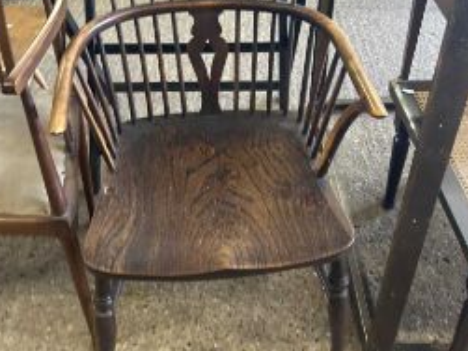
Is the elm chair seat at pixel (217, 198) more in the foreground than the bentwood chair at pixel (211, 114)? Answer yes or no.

Yes

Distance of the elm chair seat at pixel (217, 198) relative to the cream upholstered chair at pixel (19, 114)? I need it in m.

Close to 0.434m.

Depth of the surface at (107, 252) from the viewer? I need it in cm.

Approximately 130.7cm.

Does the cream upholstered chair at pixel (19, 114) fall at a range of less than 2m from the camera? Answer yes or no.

Yes

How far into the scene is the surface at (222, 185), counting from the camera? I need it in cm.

Around 144.8cm.

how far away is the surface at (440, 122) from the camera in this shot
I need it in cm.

About 127.4cm.

